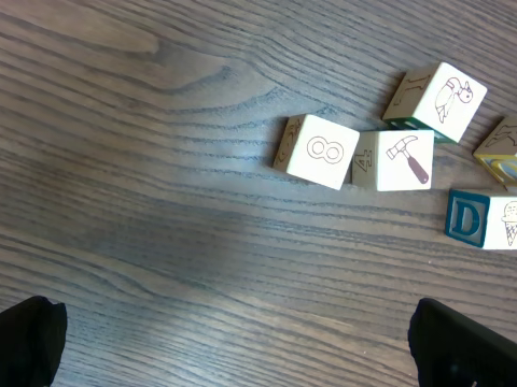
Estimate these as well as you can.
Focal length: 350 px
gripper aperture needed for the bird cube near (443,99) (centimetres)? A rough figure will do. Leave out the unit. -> 4
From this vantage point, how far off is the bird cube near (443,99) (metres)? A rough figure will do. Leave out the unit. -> 0.17
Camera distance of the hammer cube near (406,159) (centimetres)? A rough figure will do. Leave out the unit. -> 17
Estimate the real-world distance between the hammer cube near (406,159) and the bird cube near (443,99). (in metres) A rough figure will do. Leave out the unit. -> 0.03
